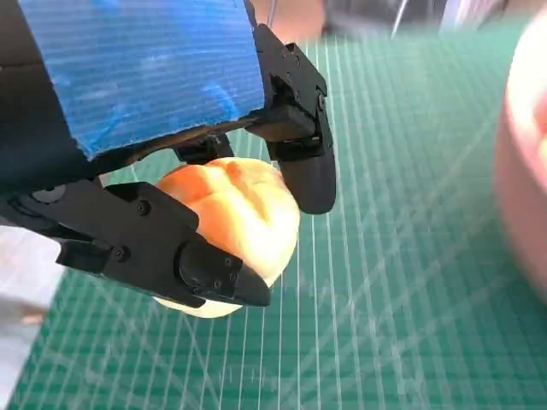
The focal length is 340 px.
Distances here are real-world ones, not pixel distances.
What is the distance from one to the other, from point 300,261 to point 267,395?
72 millimetres

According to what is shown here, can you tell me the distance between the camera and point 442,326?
0.548 feet

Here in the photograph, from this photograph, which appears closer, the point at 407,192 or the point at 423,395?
the point at 423,395

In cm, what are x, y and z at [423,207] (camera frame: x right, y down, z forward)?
(9.5, 0.0, 20.9)

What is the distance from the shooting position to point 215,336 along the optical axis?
18.0 cm

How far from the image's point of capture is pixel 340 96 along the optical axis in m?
0.285

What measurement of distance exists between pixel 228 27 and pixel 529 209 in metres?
0.116

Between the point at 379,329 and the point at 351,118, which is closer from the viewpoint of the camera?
the point at 379,329

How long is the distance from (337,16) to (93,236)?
1.251m

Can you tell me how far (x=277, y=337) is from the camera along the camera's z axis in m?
0.175

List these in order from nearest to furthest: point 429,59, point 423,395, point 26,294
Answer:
point 423,395
point 26,294
point 429,59

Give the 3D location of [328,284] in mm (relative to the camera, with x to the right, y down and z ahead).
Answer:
(32, 44, 188)

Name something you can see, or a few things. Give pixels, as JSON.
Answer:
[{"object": "bread roll", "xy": [231, 214]}]

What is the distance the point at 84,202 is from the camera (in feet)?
0.233

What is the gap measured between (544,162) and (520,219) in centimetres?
2.7

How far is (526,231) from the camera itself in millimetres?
122

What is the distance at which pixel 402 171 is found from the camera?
22.8 cm

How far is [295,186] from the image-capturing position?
14.1cm
